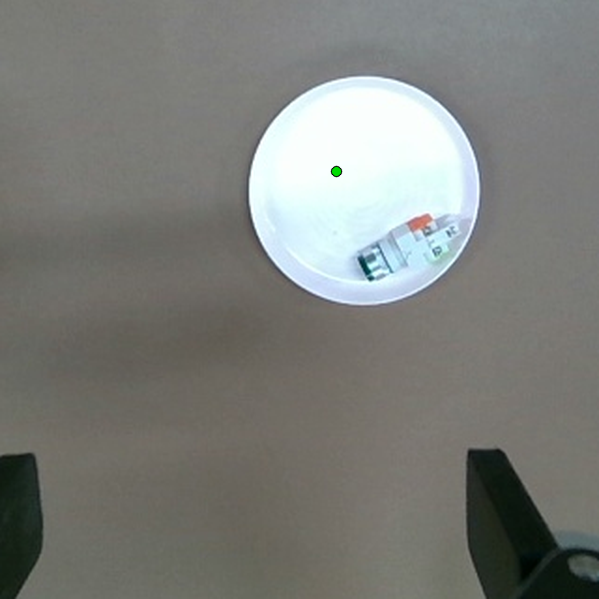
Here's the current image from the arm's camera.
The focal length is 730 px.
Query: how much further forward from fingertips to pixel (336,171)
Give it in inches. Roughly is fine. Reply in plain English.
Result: Estimated 16 inches.
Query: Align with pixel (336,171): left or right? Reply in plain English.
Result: Right, judging by the image.
